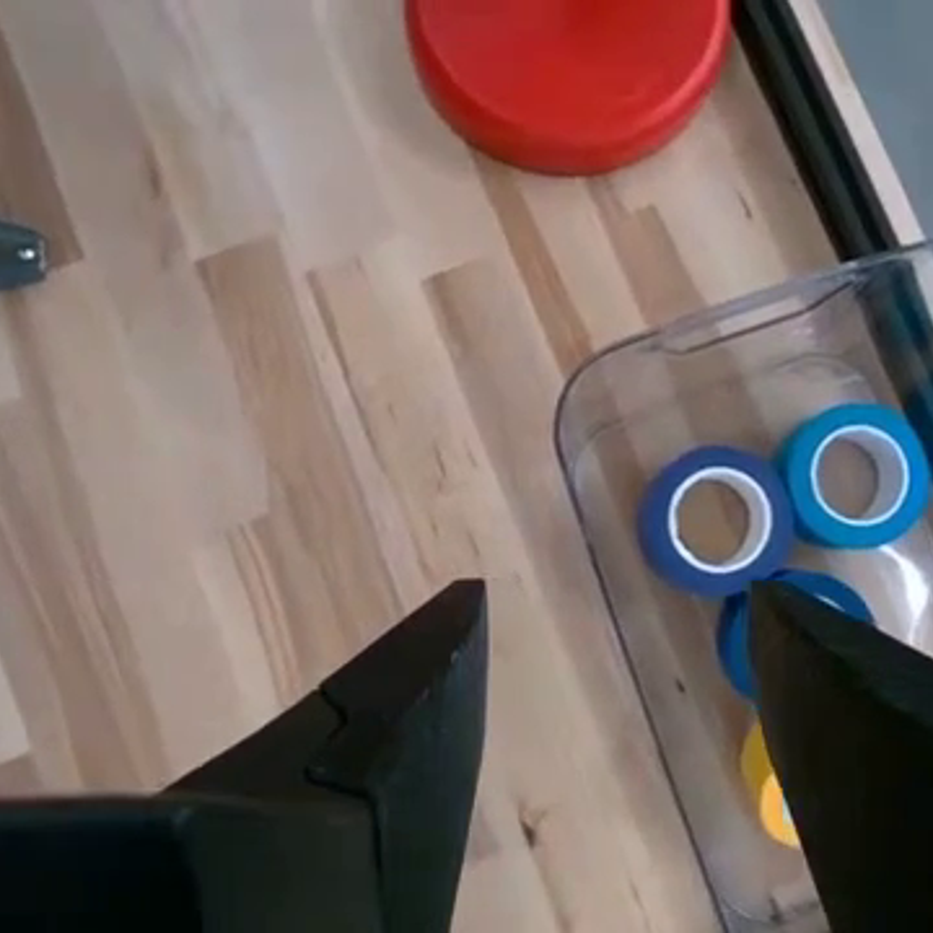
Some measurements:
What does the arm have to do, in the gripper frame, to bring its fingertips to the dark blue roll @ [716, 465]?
The gripper should go 5.8 cm to the right, 6.5 cm down and 23.0 cm forward.
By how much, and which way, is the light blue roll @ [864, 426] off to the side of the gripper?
From here, 12.2 cm to the right.
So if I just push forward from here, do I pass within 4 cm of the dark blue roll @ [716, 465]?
No.
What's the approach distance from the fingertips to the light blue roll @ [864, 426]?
Something like 24.1 cm.
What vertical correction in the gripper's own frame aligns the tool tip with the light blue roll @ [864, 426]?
Go 5.2 cm down.
